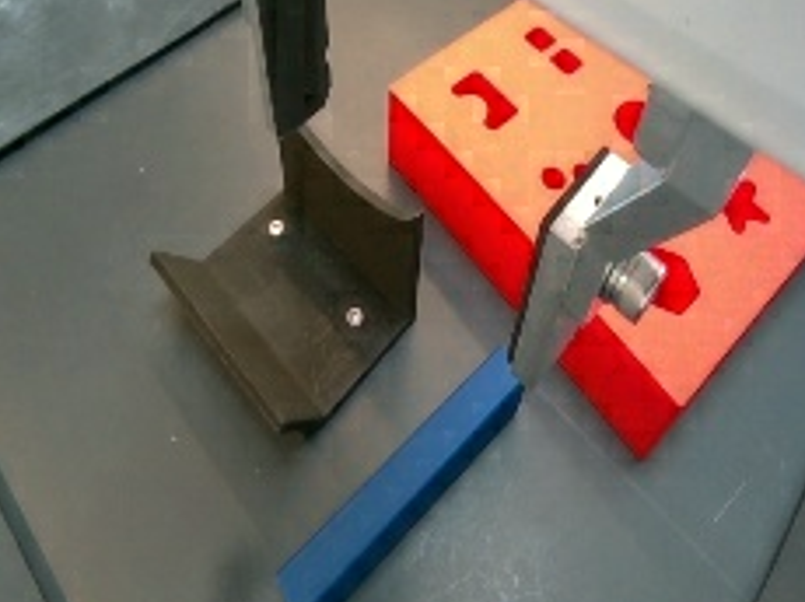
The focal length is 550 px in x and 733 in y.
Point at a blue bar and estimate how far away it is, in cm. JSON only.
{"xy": [348, 547], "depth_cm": 25.3}
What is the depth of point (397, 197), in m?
0.391
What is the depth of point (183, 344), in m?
0.338
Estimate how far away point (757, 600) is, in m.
0.273
